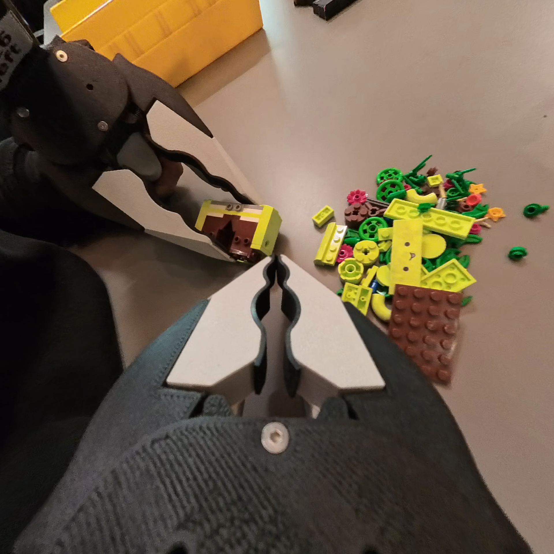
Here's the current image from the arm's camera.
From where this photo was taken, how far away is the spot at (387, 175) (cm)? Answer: approx. 18.1 cm
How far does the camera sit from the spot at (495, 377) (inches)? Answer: approx. 4.7 in
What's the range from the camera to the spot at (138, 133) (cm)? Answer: approx. 16.7 cm
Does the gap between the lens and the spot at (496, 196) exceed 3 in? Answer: yes
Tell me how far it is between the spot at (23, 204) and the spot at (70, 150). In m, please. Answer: approx. 0.148 m
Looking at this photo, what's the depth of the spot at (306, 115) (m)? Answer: approx. 0.244 m
